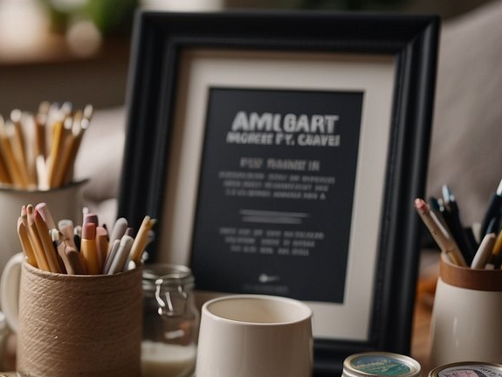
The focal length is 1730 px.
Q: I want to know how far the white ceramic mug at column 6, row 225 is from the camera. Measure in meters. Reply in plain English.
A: I'd estimate 1.45 m.
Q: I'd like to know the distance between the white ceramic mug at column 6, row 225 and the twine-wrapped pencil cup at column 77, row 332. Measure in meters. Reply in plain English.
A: That's roughly 0.19 m.
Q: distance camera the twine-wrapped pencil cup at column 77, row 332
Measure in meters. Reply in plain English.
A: It's about 1.30 m away.
